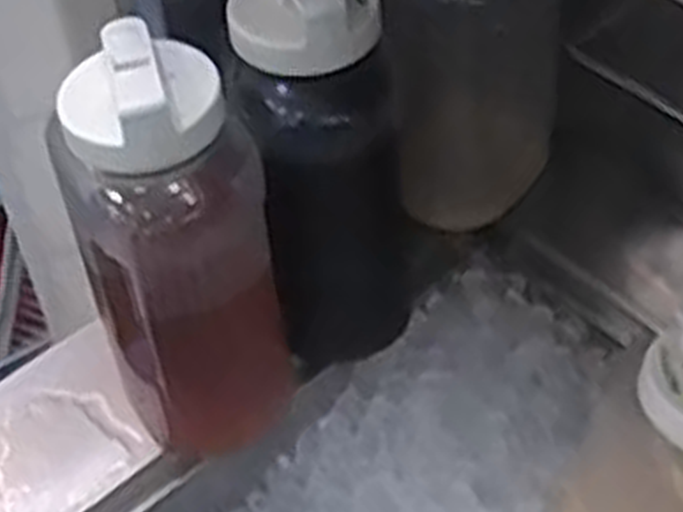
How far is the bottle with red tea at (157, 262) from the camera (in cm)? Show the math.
Endpoints: (115, 18), (245, 443)
True size ≈ 26.3 cm
Size in the image = sqrt((245 - 115)^2 + (443 - 18)^2) = 444 px
Focal length ≈ 1200 px
Distance = focal length * true size / size in the image = 1200 * 26.3 / 444 = 71.1 cm
